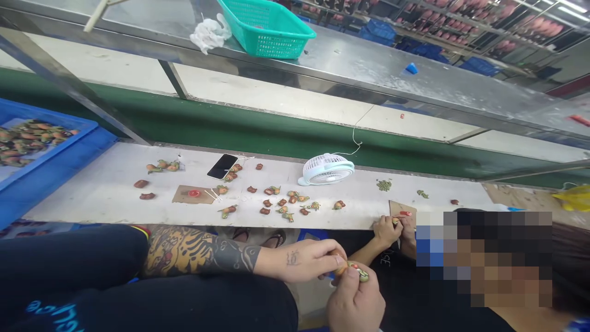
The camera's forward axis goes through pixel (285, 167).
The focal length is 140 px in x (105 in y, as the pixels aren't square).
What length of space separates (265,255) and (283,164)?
543 millimetres

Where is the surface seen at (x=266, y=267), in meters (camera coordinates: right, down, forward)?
(-0.030, 0.206, 0.224)

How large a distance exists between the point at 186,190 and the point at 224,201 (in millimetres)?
166

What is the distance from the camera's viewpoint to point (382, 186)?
2.679 feet

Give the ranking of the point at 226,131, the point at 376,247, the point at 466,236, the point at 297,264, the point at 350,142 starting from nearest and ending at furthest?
the point at 297,264
the point at 466,236
the point at 376,247
the point at 226,131
the point at 350,142

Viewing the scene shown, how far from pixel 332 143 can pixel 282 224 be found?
0.66m

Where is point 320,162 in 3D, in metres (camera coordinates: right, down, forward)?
(0.137, -0.024, 0.571)

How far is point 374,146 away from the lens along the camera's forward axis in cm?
101.2

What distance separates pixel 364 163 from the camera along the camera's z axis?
90.7cm

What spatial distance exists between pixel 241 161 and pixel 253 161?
55 millimetres

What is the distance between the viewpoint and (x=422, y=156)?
1145 mm

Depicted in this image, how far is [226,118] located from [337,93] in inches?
25.90

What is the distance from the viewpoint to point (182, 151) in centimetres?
66.4

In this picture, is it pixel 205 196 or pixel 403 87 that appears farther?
pixel 205 196

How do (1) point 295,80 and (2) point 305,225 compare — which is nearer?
(1) point 295,80

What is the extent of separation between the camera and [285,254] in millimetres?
235

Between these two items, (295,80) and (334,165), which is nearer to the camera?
(295,80)

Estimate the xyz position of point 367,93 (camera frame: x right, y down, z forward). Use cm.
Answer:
(21.4, -25.4, 37.7)

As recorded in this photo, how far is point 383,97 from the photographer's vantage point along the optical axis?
0.39m

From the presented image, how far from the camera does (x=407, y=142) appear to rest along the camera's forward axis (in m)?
1.13

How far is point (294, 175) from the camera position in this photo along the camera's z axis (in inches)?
28.47

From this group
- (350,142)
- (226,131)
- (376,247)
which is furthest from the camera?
(350,142)

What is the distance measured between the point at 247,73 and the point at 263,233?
53.57 inches
